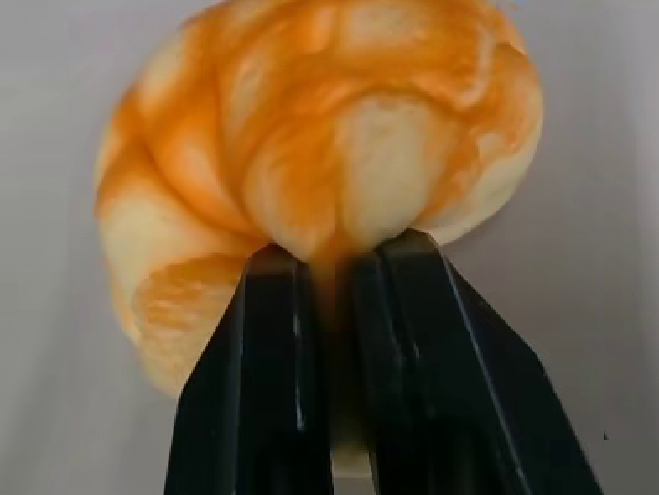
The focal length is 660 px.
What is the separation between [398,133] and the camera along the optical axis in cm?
8.5

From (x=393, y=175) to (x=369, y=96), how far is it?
1.1 cm

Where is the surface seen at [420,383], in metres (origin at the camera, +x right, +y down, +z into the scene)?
(0.008, 0.013, 0.065)

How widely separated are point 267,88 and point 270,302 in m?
0.031

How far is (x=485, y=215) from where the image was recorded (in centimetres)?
11.1

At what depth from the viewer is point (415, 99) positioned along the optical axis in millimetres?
88

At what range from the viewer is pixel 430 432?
0.207ft

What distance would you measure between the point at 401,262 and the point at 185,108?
0.132 ft

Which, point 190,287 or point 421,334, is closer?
point 421,334

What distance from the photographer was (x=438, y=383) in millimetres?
64

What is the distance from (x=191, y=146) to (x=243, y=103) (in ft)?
0.034

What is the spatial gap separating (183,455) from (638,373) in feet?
0.252

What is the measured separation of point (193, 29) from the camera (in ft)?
0.327

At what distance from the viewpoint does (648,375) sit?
109 millimetres

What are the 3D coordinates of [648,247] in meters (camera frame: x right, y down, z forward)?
(0.052, 0.000, 0.115)

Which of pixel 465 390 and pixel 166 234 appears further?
pixel 166 234

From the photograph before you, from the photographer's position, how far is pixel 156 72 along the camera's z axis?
10.1 centimetres

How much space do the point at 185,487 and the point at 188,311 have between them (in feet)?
0.116

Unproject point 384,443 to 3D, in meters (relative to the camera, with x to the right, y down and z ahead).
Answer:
(0.005, 0.018, 0.065)

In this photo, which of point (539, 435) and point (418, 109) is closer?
point (539, 435)

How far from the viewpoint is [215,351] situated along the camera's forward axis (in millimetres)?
69
